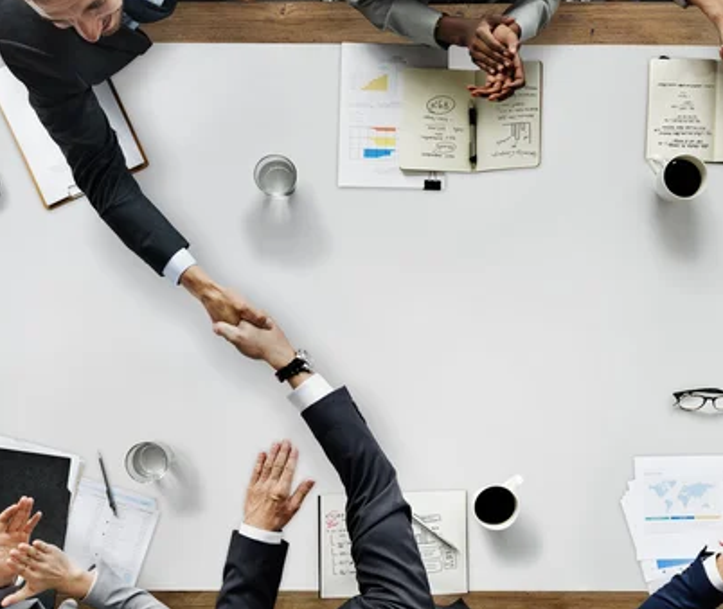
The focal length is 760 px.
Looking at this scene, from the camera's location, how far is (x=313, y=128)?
1.68m

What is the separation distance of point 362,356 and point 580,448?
496mm

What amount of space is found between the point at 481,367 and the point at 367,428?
275 millimetres

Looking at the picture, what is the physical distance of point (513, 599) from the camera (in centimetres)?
153

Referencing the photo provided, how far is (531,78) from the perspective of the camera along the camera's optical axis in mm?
1649

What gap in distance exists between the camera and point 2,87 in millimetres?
1717

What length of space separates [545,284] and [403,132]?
1.48ft

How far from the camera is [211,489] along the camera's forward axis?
1602mm

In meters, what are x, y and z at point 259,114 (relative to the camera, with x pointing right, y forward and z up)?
(-0.22, 1.69, 0.41)

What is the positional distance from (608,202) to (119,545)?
1257mm

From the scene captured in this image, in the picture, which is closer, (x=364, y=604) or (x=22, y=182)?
(x=364, y=604)

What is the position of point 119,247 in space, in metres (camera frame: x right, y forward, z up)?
(-0.52, 1.68, 0.12)

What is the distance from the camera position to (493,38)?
61.3 inches

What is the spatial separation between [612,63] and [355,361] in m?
0.86

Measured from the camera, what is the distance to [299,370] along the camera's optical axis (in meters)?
1.56

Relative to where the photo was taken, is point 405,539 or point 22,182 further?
point 22,182

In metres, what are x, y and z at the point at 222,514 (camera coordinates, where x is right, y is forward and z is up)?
(-0.29, 1.59, -0.44)

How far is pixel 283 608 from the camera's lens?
1562mm

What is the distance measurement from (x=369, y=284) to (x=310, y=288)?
13 centimetres

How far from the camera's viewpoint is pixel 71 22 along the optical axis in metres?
1.45
